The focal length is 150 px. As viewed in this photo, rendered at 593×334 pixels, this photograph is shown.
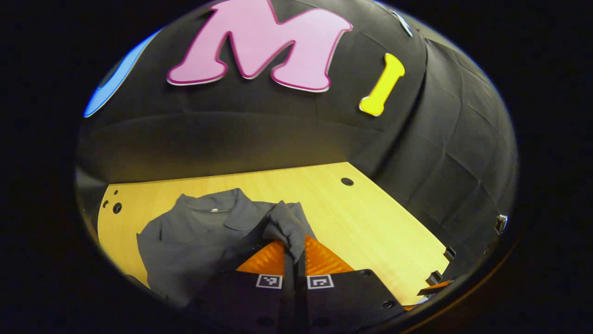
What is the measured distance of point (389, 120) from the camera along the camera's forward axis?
50.5cm

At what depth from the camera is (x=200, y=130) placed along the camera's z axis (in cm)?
27.6

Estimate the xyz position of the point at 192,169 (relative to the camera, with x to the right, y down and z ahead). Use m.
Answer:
(-0.305, -0.007, 0.358)

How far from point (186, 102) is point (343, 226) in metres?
0.49

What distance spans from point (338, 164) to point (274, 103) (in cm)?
41.8

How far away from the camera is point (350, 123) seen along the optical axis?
441mm

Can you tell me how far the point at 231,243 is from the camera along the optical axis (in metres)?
0.26

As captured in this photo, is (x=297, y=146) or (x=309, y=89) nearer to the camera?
(x=309, y=89)

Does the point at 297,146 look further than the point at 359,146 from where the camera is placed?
No

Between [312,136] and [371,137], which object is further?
[371,137]

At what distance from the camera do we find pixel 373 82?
13.04 inches

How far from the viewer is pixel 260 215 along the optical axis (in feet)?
1.13

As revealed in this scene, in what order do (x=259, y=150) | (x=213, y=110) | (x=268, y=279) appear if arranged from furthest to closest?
(x=259, y=150), (x=213, y=110), (x=268, y=279)

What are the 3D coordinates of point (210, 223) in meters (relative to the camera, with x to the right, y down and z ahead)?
(-0.203, 0.139, 0.288)

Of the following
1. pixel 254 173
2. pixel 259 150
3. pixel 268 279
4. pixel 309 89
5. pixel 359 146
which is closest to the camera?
pixel 268 279

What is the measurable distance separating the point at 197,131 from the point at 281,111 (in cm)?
20.6

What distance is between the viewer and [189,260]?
7.53 inches

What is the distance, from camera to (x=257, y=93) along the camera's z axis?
0.27m

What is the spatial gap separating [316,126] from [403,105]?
45.0cm

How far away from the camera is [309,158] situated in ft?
1.70

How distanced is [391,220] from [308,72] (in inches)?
20.55

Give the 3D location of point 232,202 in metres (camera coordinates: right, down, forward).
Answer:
(-0.170, 0.092, 0.362)

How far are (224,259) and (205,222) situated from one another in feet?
0.38
